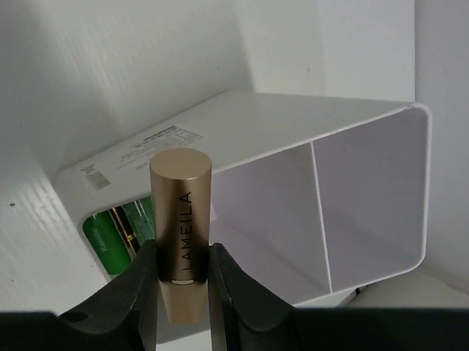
Q: To move the green tube at column 100, row 230 off the picture by the shortest route, should it be slid right or left?
A: Left.
Q: With col = 1 - int(2 * x / width), which index would the white compartment box at column 362, row 149 get, column 1 or column 0?
A: Column 0.
Q: If you nudge a selection box from the rose-gold tube at column 180, row 172 to the green tube at column 100, row 230 on this image using arrow keys, do you press right or left?
A: Left.
